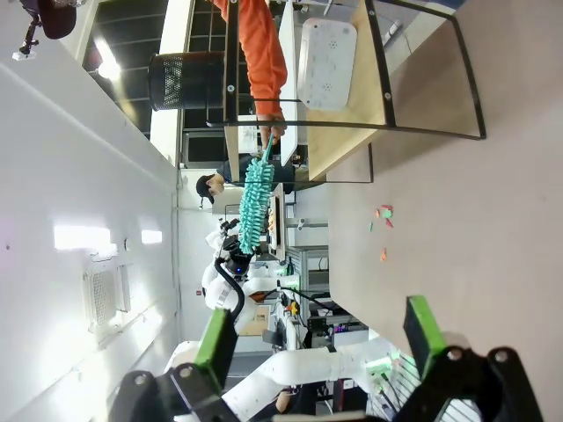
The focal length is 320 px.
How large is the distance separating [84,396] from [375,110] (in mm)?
3227

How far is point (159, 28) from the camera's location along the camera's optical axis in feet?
16.589

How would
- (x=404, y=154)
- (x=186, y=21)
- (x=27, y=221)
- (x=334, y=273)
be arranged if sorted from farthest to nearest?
1. (x=186, y=21)
2. (x=27, y=221)
3. (x=334, y=273)
4. (x=404, y=154)

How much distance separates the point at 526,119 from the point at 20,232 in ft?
8.341

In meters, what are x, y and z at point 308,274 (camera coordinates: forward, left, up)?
(2.757, -0.279, -0.475)

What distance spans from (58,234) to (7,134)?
1027 millimetres

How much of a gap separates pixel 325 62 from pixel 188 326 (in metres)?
6.880

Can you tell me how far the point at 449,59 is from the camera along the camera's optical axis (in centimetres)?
42.2

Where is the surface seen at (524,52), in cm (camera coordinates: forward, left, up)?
(25.7, -29.5, 20.0)

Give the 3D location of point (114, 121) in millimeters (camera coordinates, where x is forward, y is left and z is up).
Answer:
(3464, 1976, 1206)

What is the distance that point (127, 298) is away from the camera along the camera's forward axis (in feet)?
12.549

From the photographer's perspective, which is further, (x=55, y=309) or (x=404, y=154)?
(x=55, y=309)

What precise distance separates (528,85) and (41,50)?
2818mm

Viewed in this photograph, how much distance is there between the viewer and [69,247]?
2468 millimetres

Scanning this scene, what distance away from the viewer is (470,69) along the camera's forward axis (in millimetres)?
373

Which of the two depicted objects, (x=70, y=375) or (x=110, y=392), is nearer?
(x=70, y=375)

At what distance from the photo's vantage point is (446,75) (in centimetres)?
44.1

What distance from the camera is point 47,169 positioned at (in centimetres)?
208.6

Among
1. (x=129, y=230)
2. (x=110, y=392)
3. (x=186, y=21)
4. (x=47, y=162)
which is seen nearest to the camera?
(x=47, y=162)

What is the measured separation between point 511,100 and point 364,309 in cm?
68.4

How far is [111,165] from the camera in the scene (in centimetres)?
343.6

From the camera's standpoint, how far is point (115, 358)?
10.436ft

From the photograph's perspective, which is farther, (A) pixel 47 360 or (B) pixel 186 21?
(B) pixel 186 21
